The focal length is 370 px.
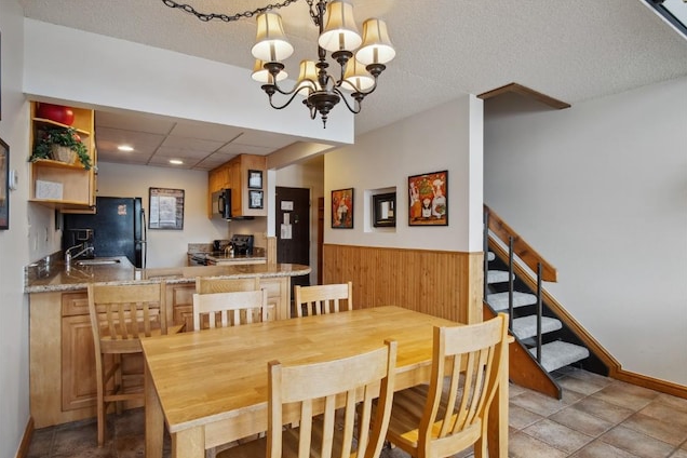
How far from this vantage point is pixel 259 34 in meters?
1.63

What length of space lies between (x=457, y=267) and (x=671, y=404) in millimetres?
1768

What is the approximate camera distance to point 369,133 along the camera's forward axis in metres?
4.40

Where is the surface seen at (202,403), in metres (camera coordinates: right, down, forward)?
(-0.42, 0.52, 1.12)

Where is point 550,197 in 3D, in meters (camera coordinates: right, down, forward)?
(2.05, -0.32, 3.70)

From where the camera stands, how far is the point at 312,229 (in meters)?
6.52

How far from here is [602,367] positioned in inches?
130

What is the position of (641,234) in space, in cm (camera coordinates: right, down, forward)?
(246, 5, 310)

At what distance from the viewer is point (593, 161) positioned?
3385 mm

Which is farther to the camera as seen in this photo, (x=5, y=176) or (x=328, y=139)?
(x=328, y=139)

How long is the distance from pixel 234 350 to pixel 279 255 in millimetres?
4687

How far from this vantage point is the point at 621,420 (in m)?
2.48

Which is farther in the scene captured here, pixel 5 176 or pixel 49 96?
pixel 49 96

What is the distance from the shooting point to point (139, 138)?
3.68 meters

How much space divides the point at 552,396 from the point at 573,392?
248 millimetres

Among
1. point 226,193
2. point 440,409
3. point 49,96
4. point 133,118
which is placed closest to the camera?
point 440,409

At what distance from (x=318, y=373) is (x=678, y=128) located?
348 cm

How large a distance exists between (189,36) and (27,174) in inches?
51.0

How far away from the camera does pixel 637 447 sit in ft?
7.12

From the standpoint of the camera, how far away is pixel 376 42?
1.63 meters

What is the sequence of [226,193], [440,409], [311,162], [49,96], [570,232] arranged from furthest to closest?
[311,162] > [226,193] > [570,232] > [49,96] > [440,409]

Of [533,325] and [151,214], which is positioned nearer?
[533,325]

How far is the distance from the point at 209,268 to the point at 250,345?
68.9 inches
